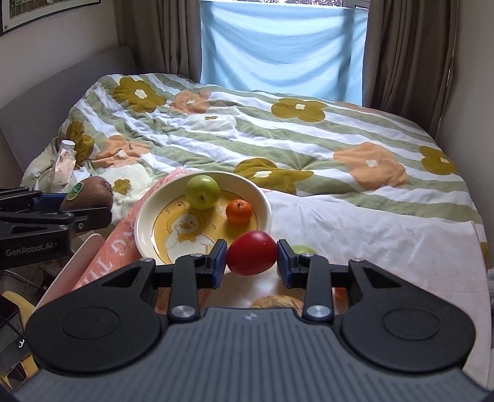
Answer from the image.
- Using a camera frame where z increases straight out from the lens, is the z value of the red tomato at pixel (253,253) smaller than that of the green apple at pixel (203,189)?
- Yes.
- Someone sharing the camera's viewpoint is told to glance toward the white cloth at pixel (438,256). With 12 o'clock straight ahead, should they glance nearer 9 o'clock or 3 o'clock?
- 3 o'clock.
- If you swept your eyes up from the bottom edge of the picture, which of the green apple or the red tomato at pixel (253,253) would you come to first?
- The red tomato.
